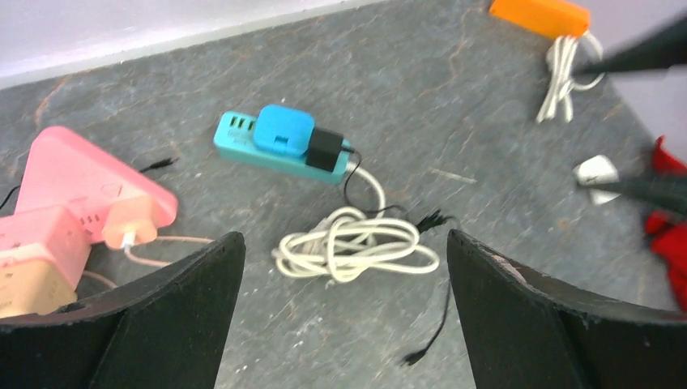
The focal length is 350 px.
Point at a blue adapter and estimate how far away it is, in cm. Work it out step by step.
Position in the image: (263, 141)
Endpoints: (276, 169), (290, 109)
Span in pixels = √((290 − 276)² + (169 − 109)²) = 62 px
True span ≈ 7.4 cm
Depth = focal length × true span ÷ span in pixels = 350 × 7.4 ÷ 62 = 41.8 cm
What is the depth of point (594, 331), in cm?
6.1
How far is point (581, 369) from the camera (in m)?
0.06
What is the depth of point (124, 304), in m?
0.07
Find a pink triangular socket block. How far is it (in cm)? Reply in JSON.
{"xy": [77, 178], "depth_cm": 31.9}
